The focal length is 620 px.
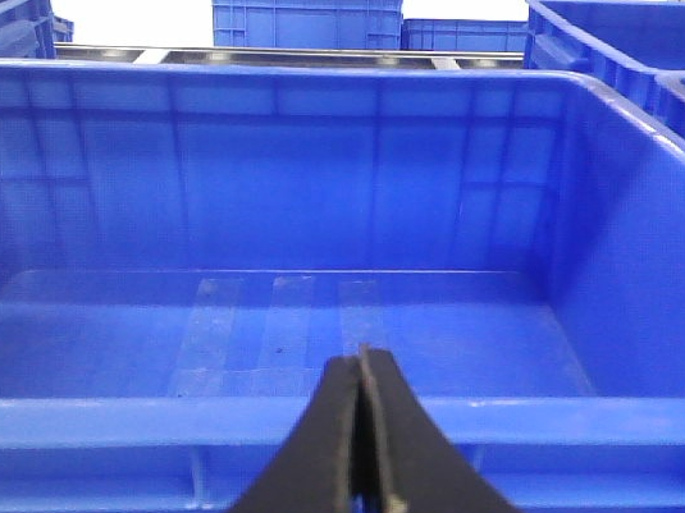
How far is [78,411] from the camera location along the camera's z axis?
0.154 m

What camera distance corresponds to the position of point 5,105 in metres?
0.406

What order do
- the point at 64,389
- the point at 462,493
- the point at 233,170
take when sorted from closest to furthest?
the point at 462,493 → the point at 64,389 → the point at 233,170

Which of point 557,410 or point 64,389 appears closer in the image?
point 557,410

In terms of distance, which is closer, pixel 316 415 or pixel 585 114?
pixel 316 415

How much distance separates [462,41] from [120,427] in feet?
3.966

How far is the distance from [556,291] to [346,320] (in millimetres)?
146

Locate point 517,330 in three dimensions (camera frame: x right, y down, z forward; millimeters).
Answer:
(118, 50, 423)

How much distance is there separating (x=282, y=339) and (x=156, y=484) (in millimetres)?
235

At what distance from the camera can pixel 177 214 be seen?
1.467 feet

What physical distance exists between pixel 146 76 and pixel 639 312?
0.320 meters

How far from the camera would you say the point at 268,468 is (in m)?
0.080

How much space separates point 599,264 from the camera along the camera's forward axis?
371 mm

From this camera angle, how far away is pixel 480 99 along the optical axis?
40.7cm

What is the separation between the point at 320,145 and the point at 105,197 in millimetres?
155

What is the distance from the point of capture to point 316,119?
41.1 cm

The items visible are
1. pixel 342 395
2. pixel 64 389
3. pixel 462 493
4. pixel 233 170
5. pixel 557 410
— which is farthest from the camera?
pixel 233 170

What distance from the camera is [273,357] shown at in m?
0.395

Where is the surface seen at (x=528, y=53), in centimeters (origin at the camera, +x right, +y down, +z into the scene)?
(19.4, -21.2, 64.4)

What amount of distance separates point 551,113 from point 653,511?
11.27 inches

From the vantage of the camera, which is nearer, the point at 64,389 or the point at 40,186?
the point at 64,389

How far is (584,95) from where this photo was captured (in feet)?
1.266

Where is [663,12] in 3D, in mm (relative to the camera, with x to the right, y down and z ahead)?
(351, -267, 673)
